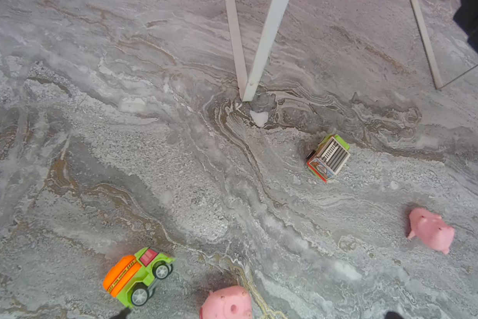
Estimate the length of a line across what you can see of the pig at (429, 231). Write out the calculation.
Physical span ≈ 3.3 cm
Edges: (425, 243), (437, 214)
Span in pixels = √((437 - 425)² + (243 - 214)²) = 31 px
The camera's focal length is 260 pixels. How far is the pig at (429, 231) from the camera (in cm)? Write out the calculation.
Depth = focal length × physical span / span in pixels = 260 × 3.3 / 31 = 27.7 cm
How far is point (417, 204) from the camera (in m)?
0.315
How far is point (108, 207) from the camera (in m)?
0.233
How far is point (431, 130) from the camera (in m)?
0.345
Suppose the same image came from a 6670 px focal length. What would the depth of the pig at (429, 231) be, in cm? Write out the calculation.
Depth = focal length × physical span / span in pixels = 6670 × 3.3 / 31 = 710.0 cm
